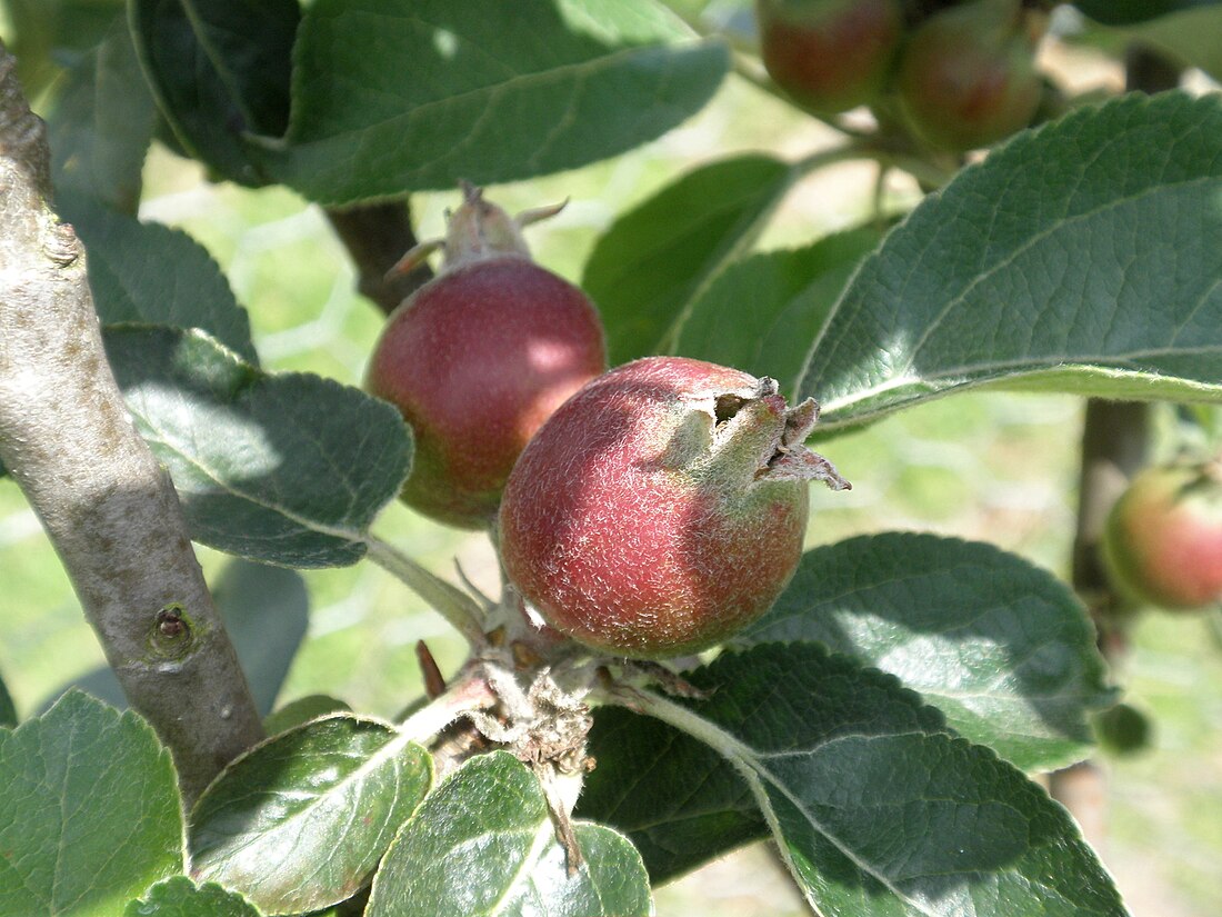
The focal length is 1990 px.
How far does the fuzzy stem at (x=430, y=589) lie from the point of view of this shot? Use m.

It's 0.204 m away.

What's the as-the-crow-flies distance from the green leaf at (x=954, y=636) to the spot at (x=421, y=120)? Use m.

They're about 0.086 m apart.

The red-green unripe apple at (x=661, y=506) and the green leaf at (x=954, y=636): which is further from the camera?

The green leaf, I'd say.

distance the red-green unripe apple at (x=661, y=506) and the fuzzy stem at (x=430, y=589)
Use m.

0.039 m

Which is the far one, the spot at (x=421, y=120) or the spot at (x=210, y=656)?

Probably the spot at (x=421, y=120).

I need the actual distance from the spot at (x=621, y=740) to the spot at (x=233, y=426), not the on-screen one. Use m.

I get 0.052 m.

